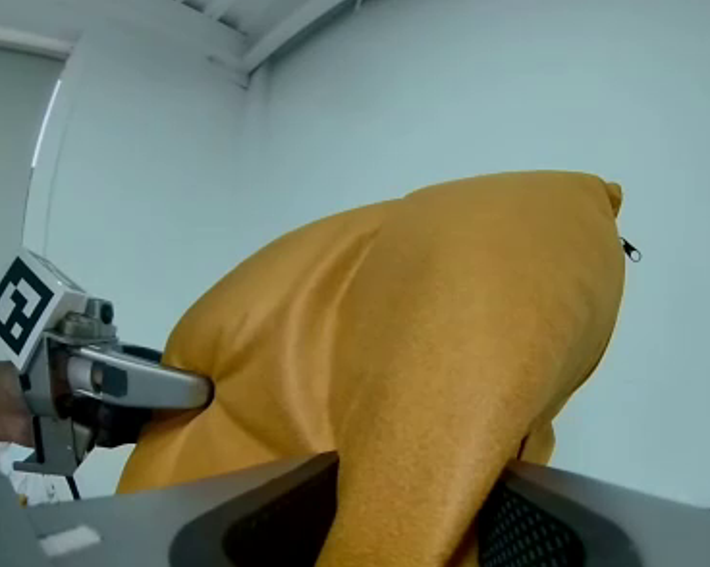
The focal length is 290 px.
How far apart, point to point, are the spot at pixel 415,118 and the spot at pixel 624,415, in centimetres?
Roughly 123.7 centimetres.
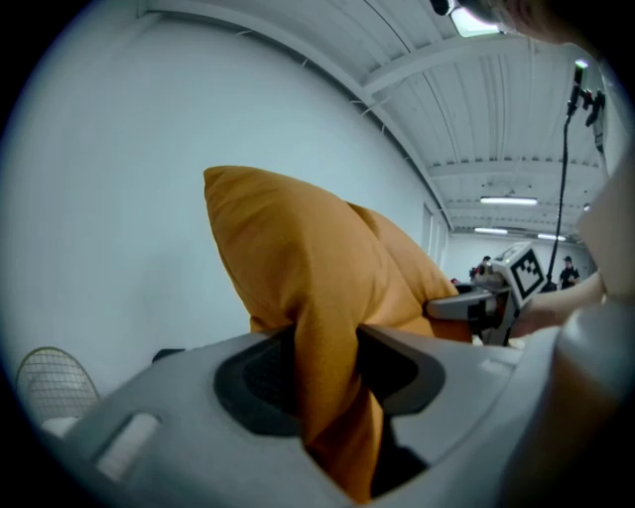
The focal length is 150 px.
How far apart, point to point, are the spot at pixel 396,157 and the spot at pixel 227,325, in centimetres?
Roughly 270.1 centimetres.
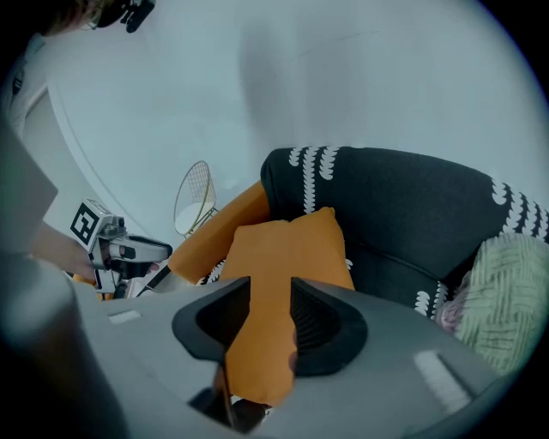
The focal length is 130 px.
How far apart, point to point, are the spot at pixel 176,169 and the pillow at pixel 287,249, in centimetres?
Roughly 132.0 centimetres.
